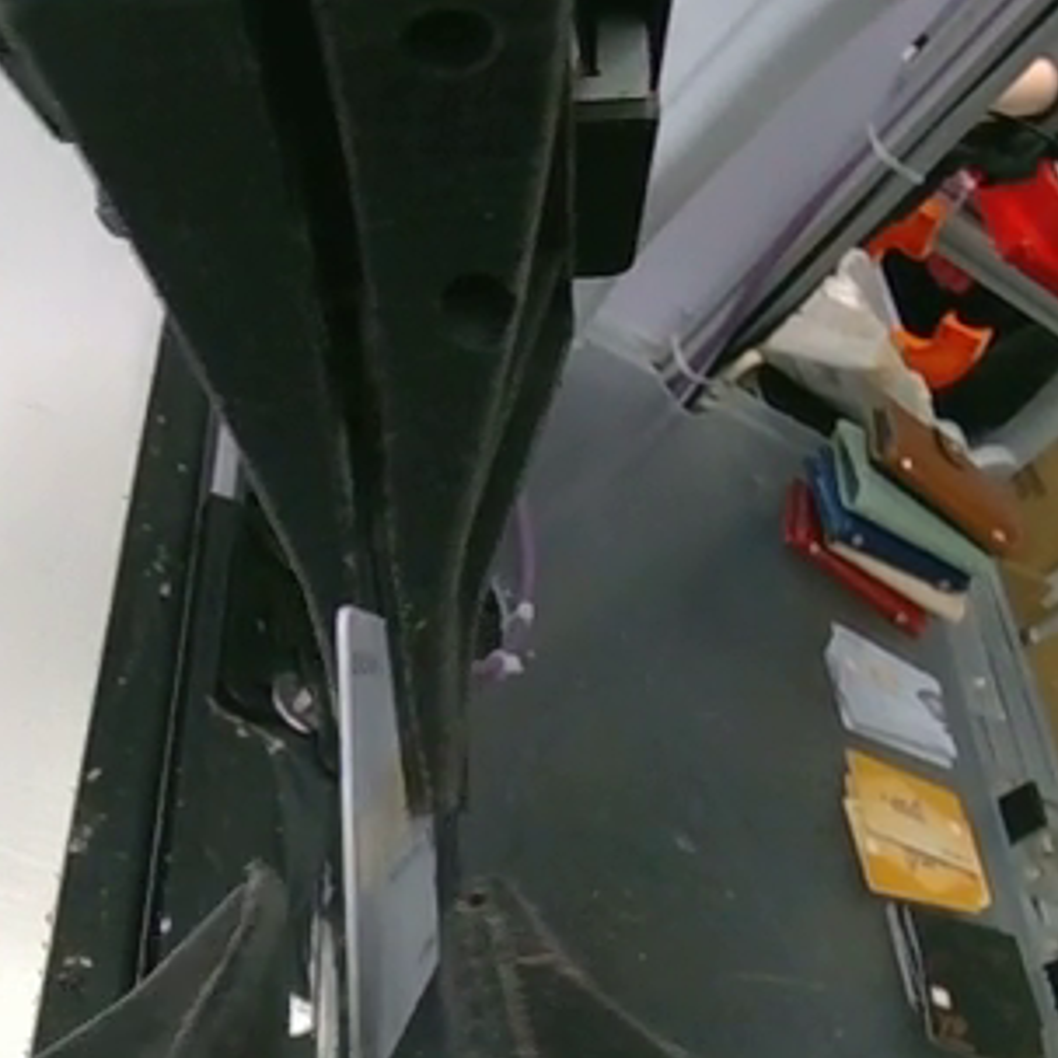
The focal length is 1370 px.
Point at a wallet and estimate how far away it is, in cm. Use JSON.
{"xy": [916, 452], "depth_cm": 81.7}
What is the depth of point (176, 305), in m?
0.144
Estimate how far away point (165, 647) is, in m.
0.525
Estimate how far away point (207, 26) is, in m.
0.114
